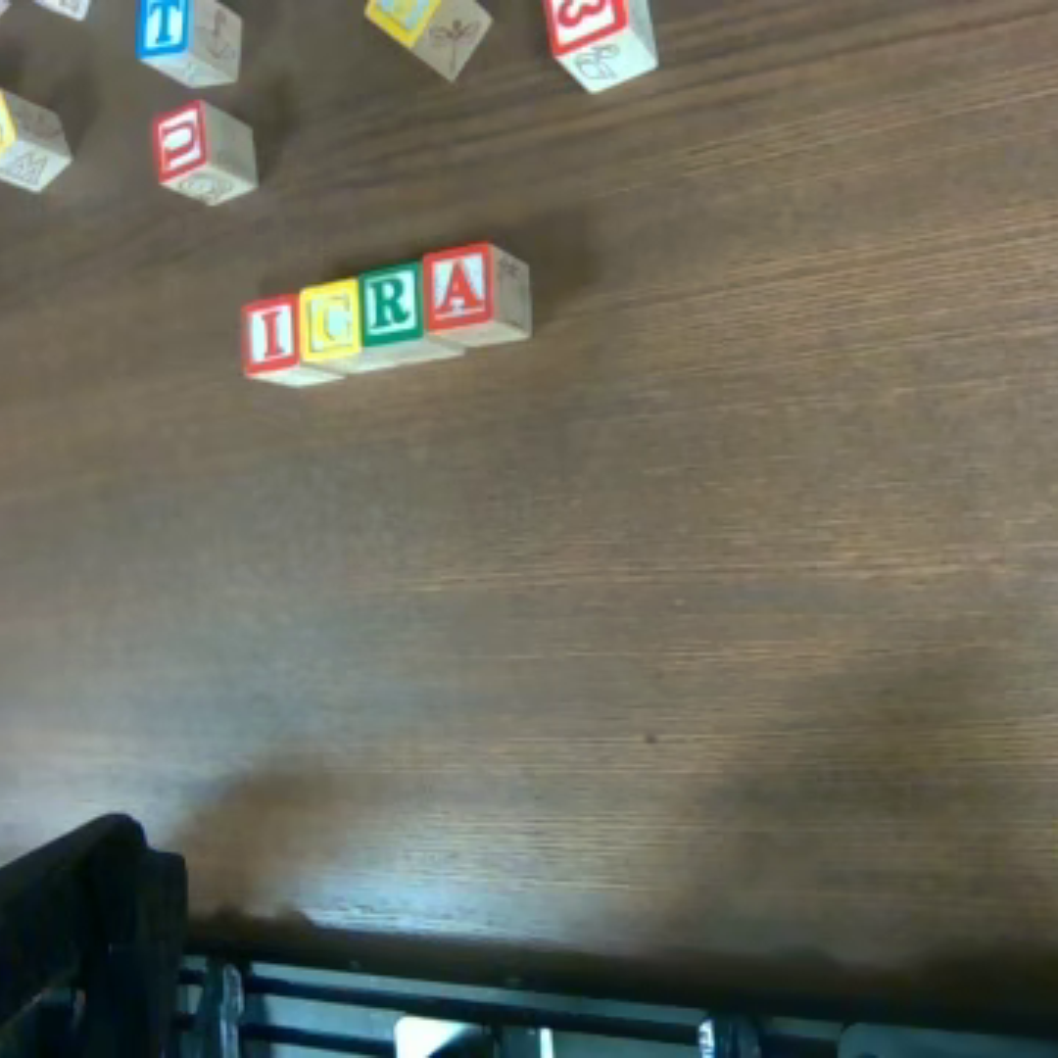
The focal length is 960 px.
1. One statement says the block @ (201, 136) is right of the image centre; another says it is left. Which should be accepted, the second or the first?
The second
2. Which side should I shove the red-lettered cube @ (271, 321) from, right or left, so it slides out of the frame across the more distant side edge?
Left
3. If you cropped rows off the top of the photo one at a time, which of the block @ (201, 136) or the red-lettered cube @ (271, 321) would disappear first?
The block
